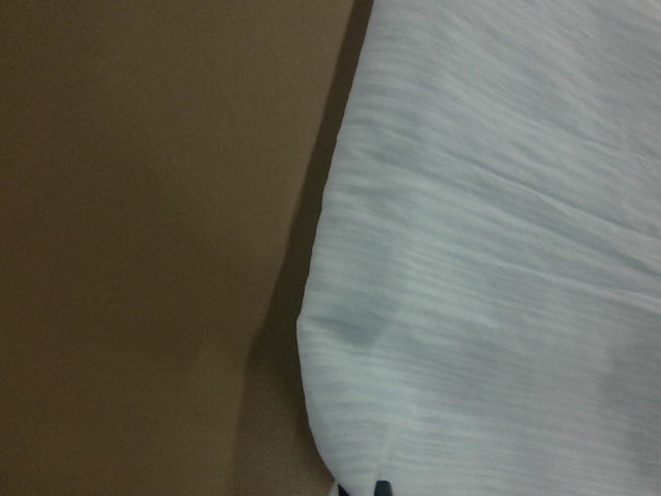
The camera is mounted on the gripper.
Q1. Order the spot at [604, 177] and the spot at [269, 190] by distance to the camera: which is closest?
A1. the spot at [269, 190]

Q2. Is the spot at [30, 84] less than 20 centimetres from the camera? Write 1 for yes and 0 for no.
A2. 1

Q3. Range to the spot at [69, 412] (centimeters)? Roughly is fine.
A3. 15 centimetres

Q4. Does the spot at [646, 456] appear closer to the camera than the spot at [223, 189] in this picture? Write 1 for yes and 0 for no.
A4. 0

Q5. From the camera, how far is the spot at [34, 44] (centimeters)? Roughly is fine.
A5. 15 centimetres

